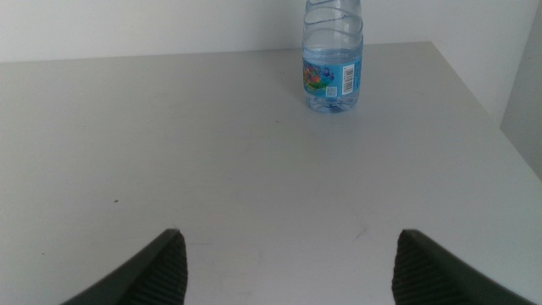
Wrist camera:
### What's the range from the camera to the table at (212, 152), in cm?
Roughly 40.7 centimeters.

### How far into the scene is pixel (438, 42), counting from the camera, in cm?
Around 60.0 centimeters.

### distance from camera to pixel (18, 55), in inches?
I'd say 25.4 inches.

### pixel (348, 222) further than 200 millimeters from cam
Yes

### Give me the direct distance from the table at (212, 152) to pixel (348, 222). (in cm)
Just about 16.4 centimeters.

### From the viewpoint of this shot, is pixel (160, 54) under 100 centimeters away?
Yes

